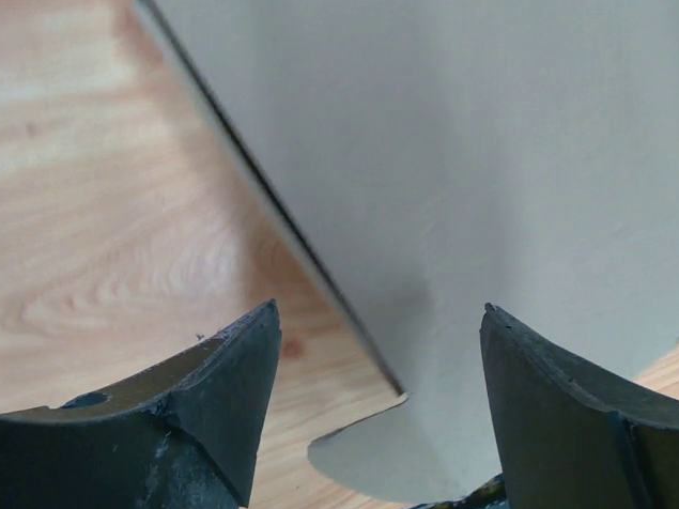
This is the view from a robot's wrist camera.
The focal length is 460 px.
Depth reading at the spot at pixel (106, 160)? The spot at pixel (106, 160) is at a depth of 23.0cm.
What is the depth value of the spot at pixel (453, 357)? The distance between the camera and the spot at pixel (453, 357) comes out to 19.0cm.
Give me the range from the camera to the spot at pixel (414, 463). The z-distance from the camera to the spot at pixel (414, 463) is 19.8cm.
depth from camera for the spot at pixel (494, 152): The range from the camera to the spot at pixel (494, 152) is 17.6cm.
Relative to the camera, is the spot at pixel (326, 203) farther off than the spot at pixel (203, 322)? No
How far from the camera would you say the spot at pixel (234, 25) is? The depth of the spot at pixel (234, 25) is 18.0cm.
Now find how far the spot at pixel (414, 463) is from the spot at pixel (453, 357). The spot at pixel (453, 357) and the spot at pixel (414, 463) sit about 5.1cm from each other.
